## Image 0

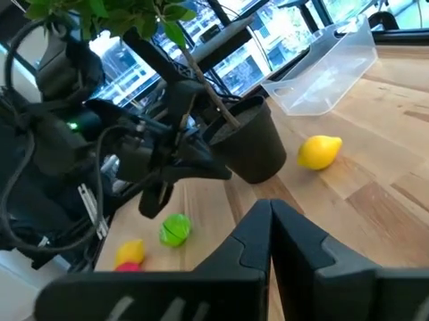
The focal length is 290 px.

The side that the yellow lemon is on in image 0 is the right.
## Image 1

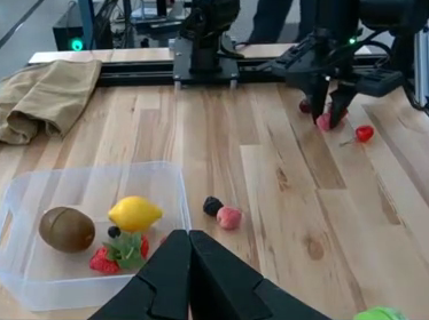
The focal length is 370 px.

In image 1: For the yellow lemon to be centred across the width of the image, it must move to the right.
